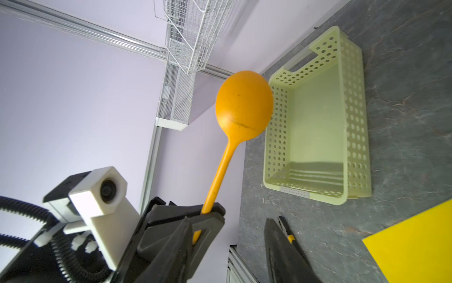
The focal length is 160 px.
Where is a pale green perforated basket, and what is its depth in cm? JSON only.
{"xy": [316, 160], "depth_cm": 37.6}
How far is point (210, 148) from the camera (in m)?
0.71
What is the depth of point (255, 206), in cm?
57.9
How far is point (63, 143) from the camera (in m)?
0.54
